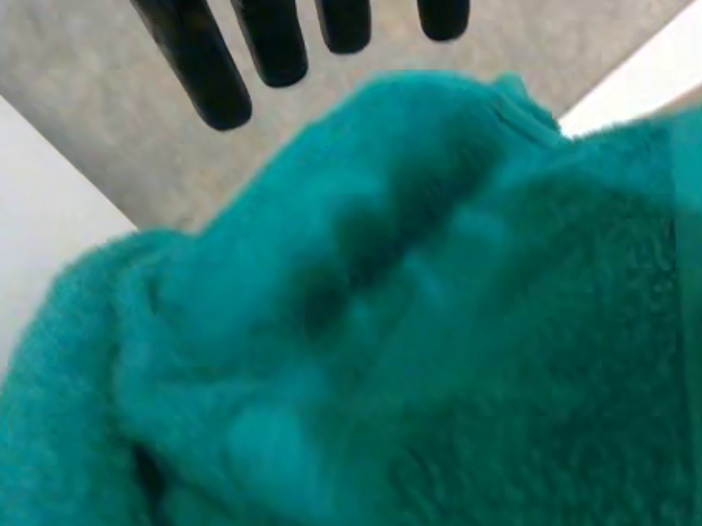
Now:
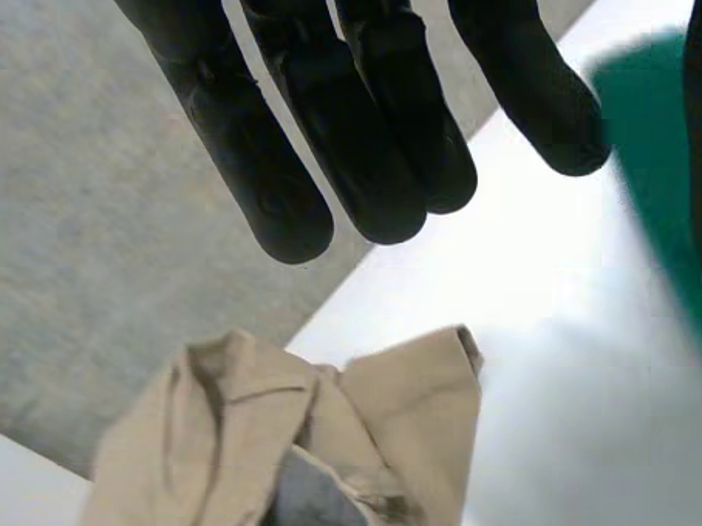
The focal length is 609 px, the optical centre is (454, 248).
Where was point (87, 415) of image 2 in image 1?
hidden
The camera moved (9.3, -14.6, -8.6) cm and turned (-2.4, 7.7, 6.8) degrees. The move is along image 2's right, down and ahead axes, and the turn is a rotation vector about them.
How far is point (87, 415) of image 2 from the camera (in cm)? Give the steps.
Same point in image 1: hidden, so can't triangulate
Depth ≈ 53.4 cm
